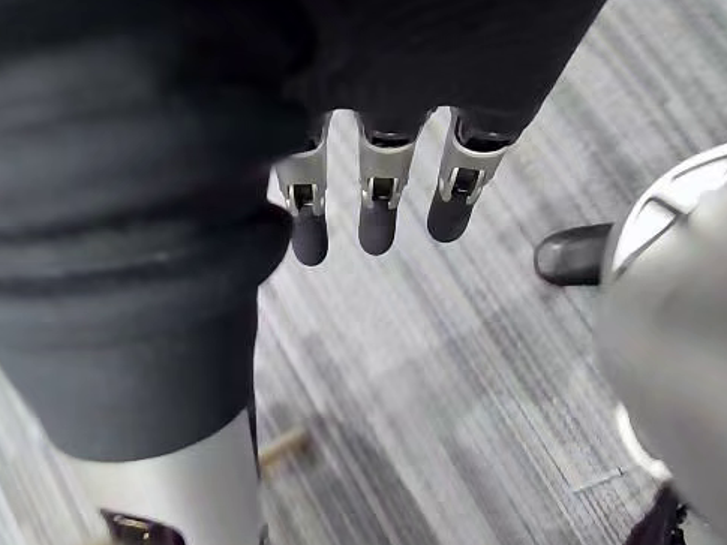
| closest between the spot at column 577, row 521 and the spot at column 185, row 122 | the spot at column 185, row 122 |
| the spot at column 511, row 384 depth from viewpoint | 56.6cm |
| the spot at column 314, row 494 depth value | 64.5cm |
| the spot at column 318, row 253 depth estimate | 17.5cm |
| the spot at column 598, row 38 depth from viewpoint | 55.9cm |
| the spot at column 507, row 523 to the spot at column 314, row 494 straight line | 27.5cm |
